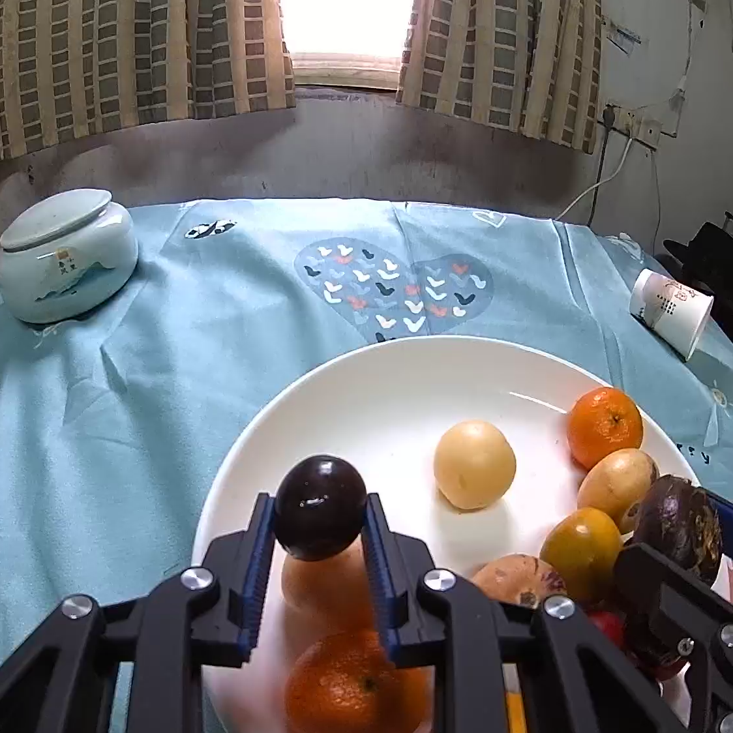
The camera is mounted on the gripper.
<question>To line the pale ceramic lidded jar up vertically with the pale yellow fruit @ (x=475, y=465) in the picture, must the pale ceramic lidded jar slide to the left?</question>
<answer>no</answer>
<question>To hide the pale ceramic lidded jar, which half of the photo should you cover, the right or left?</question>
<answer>left</answer>
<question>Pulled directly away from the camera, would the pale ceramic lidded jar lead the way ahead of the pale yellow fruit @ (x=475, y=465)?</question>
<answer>yes</answer>
